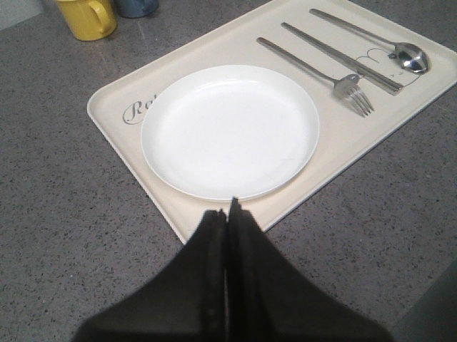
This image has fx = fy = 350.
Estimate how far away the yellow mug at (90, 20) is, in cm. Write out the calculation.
Real size ≈ 6.8 cm
Edge pixels: (66, 20), (116, 20)
Apparent size = 116 − 66 = 50 px
Distance = focal length × real size ÷ apparent size = 350 × 6.8 ÷ 50 = 47.6 cm
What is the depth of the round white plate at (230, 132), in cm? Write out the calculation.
Real size ≈ 18.3 cm
Edge pixels: (141, 141), (318, 123)
Apparent size = √((318 − 141)² + (141 − 123)²) = 178 px
Distance = focal length × real size ÷ apparent size = 350 × 18.3 ÷ 178 = 36.0 cm
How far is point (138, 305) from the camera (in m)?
0.06
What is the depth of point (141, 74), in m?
0.45
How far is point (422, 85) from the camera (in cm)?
39.9
